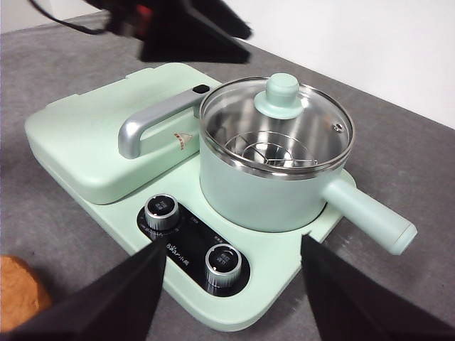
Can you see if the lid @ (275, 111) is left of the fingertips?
No
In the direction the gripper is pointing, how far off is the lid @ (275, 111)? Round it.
8 inches
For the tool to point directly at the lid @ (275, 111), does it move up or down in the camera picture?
Up
